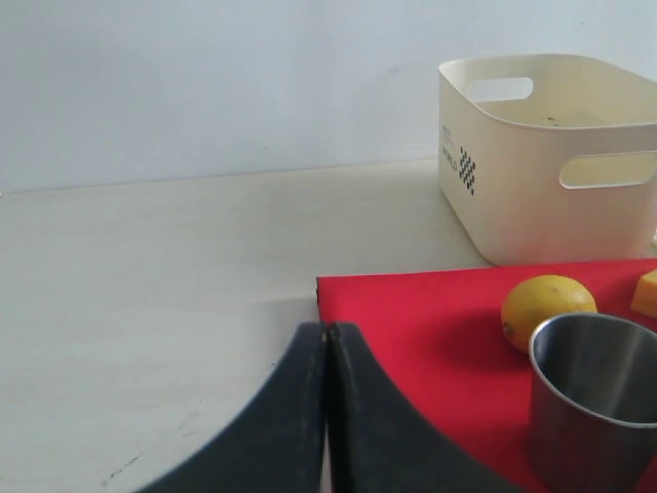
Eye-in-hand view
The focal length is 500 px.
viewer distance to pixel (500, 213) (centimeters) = 45.8
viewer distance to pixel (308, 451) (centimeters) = 6.8
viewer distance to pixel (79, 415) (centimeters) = 34.8
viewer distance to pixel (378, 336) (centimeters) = 38.7
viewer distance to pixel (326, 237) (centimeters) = 53.1
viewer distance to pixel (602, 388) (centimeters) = 29.5
